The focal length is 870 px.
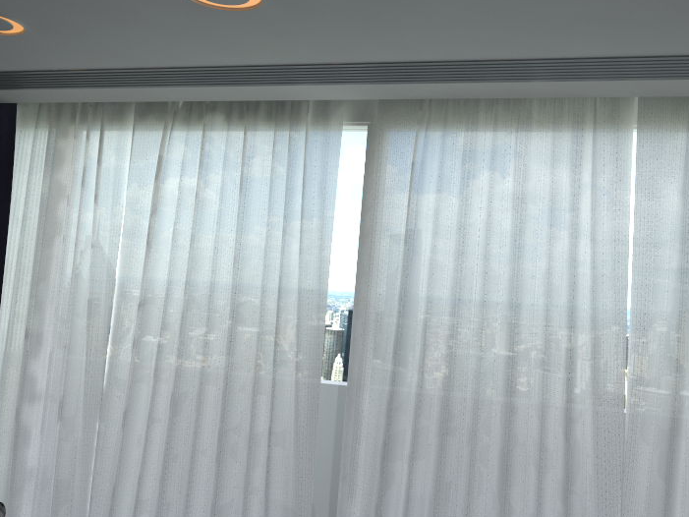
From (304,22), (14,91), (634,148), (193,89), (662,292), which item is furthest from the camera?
(14,91)

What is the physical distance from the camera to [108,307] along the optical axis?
4263 millimetres

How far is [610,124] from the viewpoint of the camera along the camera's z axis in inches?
138

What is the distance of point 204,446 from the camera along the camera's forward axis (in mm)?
4041

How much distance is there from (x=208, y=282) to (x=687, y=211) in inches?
84.8

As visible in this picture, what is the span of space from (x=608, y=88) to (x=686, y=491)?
1.58 meters

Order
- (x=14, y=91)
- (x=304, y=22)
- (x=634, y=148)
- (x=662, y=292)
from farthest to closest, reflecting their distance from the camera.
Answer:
(x=14, y=91), (x=634, y=148), (x=662, y=292), (x=304, y=22)

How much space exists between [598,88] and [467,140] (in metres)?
0.59

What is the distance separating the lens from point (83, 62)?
11.9 ft

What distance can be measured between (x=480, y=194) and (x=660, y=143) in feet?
2.49

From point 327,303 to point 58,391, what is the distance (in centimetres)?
143

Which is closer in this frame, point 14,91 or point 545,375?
point 545,375

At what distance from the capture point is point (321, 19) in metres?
2.86

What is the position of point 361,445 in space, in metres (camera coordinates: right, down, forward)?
(0.07, 0.79, 3.71)

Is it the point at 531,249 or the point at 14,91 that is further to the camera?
the point at 14,91

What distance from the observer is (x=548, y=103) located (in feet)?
11.9

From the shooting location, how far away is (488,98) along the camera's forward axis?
371cm

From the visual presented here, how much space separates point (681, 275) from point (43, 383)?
3043 millimetres

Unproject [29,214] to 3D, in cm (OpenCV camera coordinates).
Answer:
(-160, -23, 450)

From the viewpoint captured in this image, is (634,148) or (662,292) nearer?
(662,292)

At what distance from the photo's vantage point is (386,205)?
378 centimetres

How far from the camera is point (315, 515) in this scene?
12.9 feet

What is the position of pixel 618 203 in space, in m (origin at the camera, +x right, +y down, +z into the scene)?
(1.10, -0.22, 3.44)
